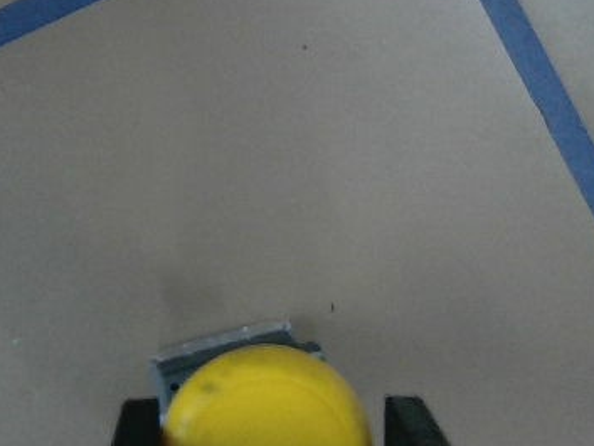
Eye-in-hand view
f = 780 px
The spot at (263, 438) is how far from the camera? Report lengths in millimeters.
140
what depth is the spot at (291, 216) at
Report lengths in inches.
8.7
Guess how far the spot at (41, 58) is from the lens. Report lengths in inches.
8.3
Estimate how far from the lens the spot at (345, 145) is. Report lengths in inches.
8.8
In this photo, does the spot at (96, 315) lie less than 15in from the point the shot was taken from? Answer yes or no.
Yes.
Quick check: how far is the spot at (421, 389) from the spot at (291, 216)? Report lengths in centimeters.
5.9
